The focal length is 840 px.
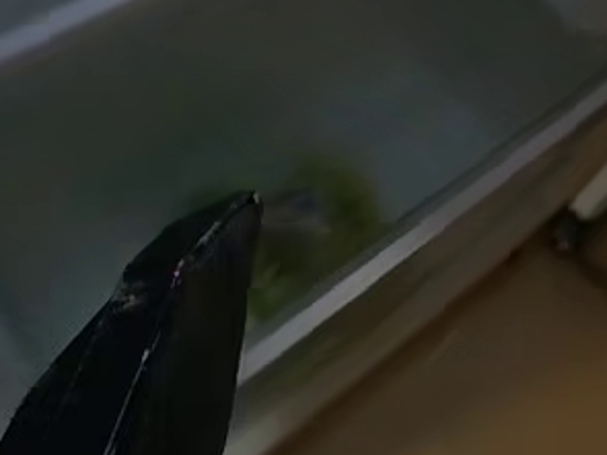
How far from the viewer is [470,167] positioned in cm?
53.0

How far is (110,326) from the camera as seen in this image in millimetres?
85

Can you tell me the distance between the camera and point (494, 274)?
2.713 ft

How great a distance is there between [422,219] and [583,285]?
1.267 feet

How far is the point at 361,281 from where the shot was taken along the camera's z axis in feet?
1.60

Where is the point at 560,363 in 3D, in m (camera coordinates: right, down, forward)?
(0.250, 0.133, 0.800)

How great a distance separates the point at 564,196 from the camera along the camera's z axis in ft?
2.54

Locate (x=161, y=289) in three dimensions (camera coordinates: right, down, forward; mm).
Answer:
(-14, 6, 87)

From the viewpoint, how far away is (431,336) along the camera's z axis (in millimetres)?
806

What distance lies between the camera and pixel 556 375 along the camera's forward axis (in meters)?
0.80

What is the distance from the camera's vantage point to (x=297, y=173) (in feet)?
2.12

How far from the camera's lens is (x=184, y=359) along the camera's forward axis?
8.7cm

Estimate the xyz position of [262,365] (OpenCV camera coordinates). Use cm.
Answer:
(-1.9, 7.2, 46.4)
